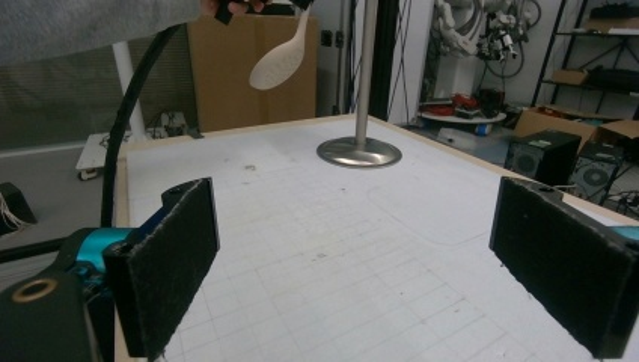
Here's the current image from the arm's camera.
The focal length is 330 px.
nearer the camera, the spot at pixel [360, 92] or the spot at pixel [199, 311]:
the spot at pixel [199, 311]
depth of the spot at pixel [514, 160]:
1.6 metres
depth reading for the spot at pixel [458, 186]:
0.5 metres
the spot at pixel [493, 121] depth value:
2.9 metres
the spot at pixel [103, 83] to the spot at pixel [446, 101] straight line:
3.0 metres
